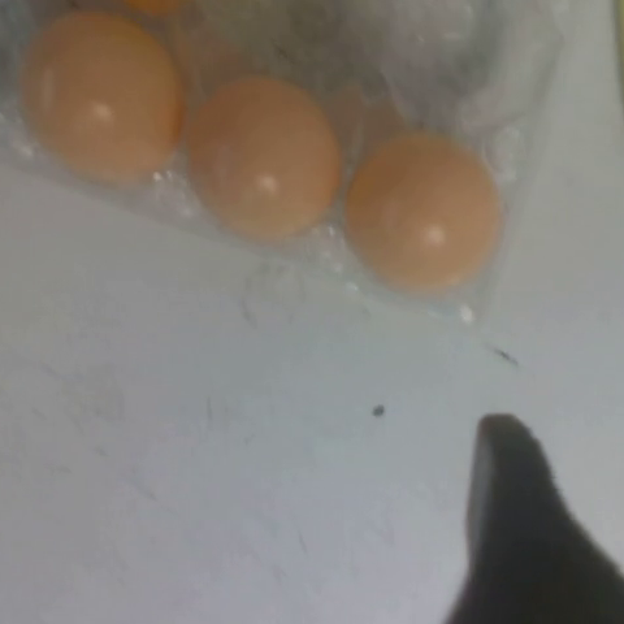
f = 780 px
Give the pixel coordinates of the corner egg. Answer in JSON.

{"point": [424, 209]}

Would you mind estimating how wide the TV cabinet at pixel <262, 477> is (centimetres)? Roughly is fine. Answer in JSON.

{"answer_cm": null}

